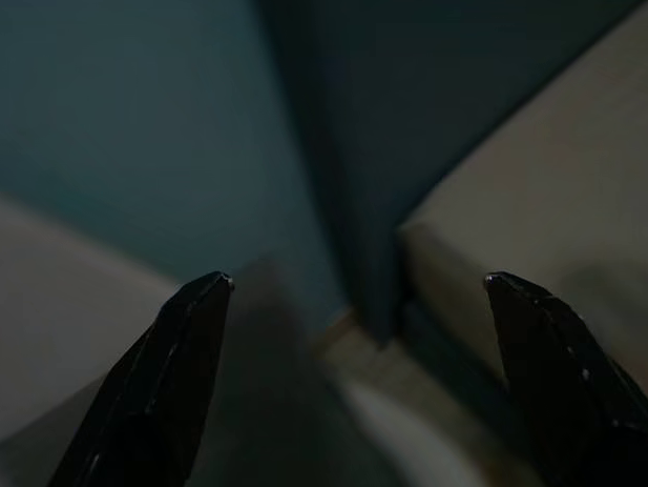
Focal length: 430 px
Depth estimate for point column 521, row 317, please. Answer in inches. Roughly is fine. Around 4 inches.
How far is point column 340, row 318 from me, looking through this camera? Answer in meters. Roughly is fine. Around 0.85 meters.
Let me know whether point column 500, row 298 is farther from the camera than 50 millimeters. Yes.
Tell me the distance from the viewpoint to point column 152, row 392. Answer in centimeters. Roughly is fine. Around 7 centimeters.
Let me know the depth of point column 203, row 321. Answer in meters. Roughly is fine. Around 0.09 meters.
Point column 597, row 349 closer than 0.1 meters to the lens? Yes.
